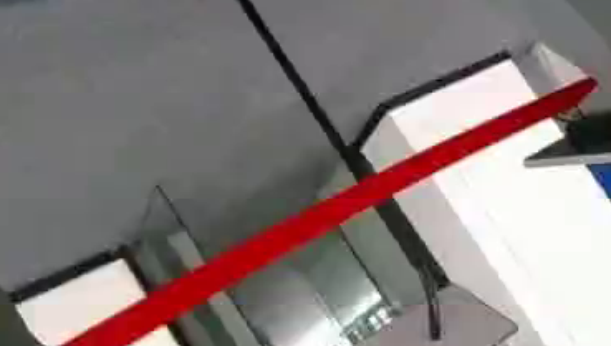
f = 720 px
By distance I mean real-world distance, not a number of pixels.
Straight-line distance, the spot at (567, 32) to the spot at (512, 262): 2.18m.
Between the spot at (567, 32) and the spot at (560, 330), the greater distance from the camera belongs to the spot at (560, 330).
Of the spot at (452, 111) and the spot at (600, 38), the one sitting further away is the spot at (452, 111).
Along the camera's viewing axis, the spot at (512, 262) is 3.36m out.
